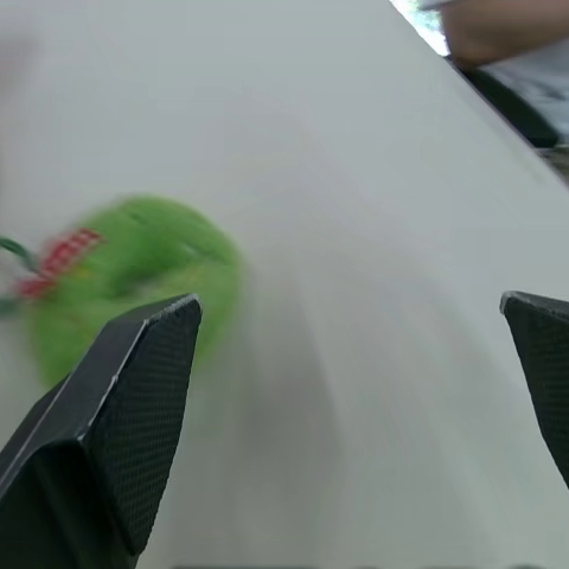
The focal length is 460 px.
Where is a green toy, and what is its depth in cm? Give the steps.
Location: (151, 249)
Endpoints: (30, 301), (240, 268)
Size in pixels = sqrt((240 - 30)^2 + (301 - 268)^2) = 213 px
Physical size: about 6.1 cm
Distance = focal length * physical size / size in pixels = 460 * 6.1 / 213 = 13.2 cm
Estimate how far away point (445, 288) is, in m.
0.159
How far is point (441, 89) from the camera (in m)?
0.259
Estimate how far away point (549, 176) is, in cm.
22.3
